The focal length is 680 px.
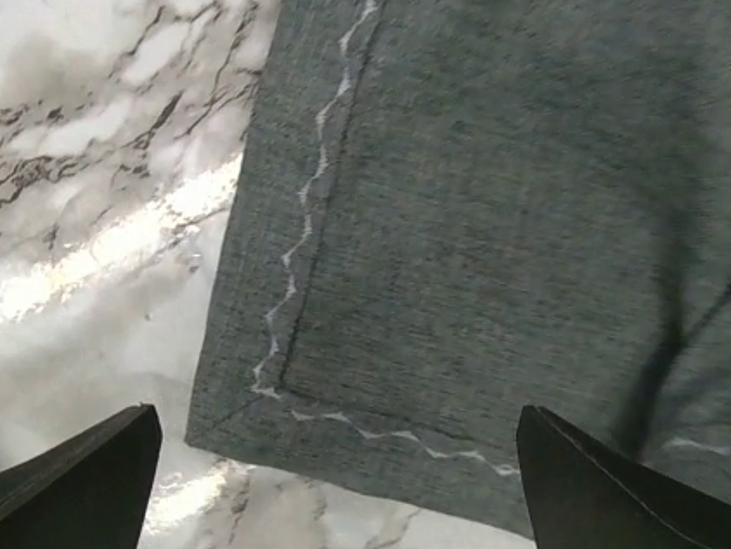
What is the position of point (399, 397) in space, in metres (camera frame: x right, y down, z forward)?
(0.011, 0.040, 0.216)

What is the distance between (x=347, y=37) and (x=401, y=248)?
0.205 ft

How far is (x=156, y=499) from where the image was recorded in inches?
8.66

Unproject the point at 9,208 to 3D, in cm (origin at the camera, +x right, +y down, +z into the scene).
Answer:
(-10.8, -2.0, 20.7)

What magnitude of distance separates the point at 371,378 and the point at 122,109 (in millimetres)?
110

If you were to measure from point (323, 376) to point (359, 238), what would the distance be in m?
0.045

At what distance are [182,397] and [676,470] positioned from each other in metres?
0.152

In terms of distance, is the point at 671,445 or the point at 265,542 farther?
the point at 265,542

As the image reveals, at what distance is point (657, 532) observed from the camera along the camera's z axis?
79 mm

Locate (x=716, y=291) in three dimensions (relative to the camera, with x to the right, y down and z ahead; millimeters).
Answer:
(109, 6, 211)

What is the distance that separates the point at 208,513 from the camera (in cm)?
22.1

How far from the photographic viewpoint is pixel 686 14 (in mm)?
200

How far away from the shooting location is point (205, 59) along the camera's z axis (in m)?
0.201

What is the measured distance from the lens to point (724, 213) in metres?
0.208

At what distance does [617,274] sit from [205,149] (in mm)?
131

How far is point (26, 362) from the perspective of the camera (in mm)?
213

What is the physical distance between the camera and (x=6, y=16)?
199 mm

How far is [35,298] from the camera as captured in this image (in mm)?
211

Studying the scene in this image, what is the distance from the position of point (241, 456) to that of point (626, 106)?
161 mm
